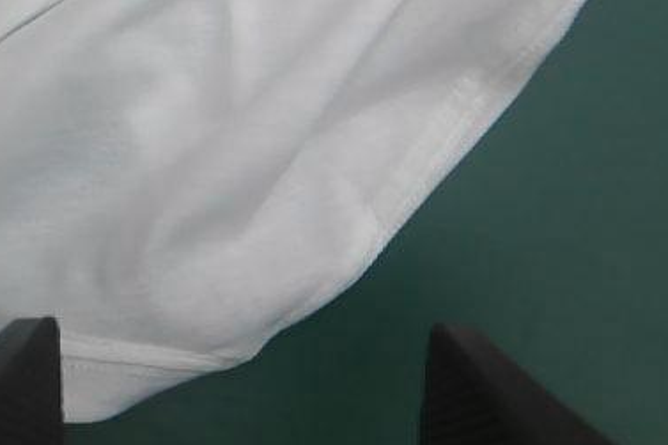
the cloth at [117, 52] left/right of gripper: left
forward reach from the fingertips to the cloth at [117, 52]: 158 millimetres
